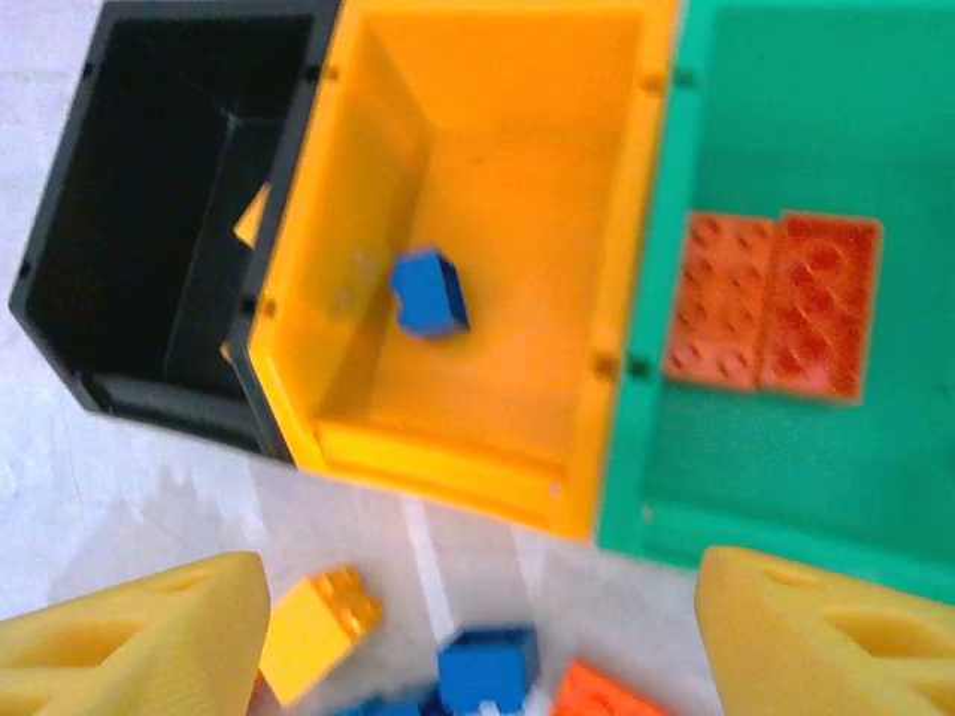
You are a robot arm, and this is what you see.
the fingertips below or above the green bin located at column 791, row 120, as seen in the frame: below
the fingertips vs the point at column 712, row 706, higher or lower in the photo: higher
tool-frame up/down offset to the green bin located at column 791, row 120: 5.7 centimetres up
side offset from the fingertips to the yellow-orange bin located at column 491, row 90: 0.6 centimetres right
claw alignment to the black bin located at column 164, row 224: 15.6 centimetres left, then 0.5 centimetres up
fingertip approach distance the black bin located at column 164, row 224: 22.4 centimetres
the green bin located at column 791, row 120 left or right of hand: right
